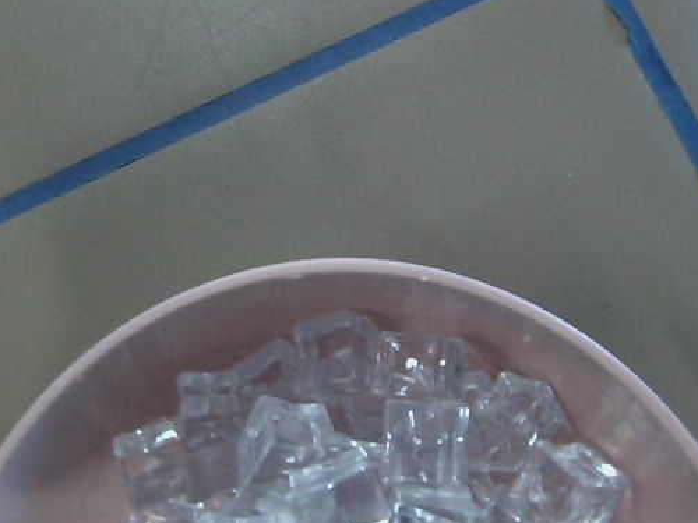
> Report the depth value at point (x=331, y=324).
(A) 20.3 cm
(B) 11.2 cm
(A)
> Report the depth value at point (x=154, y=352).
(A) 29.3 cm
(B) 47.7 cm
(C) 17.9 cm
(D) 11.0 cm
(C)
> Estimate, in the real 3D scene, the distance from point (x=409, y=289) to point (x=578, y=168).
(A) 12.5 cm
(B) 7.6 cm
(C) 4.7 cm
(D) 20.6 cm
(A)
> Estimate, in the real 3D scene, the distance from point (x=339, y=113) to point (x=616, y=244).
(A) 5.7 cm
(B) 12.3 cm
(B)
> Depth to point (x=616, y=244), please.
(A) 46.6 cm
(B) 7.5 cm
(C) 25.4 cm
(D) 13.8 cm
(C)
